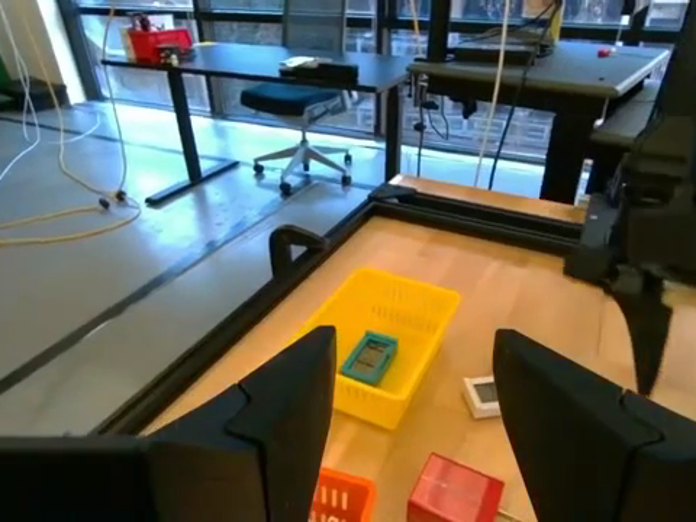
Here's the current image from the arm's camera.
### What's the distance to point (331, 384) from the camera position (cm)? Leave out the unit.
9.8

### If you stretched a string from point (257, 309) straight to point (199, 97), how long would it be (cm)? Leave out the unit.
398.5

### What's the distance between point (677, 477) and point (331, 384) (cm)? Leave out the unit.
6.3

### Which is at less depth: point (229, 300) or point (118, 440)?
point (118, 440)

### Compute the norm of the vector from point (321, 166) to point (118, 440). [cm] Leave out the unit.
332.0

